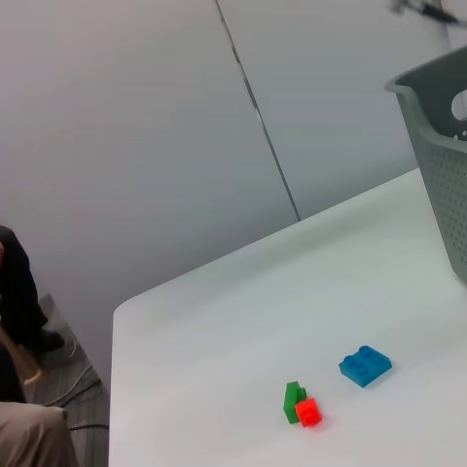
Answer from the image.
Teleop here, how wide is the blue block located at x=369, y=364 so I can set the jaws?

approx. 3.4 cm

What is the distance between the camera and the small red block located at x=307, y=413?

approx. 46.0 cm

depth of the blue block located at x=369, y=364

approx. 49.3 cm

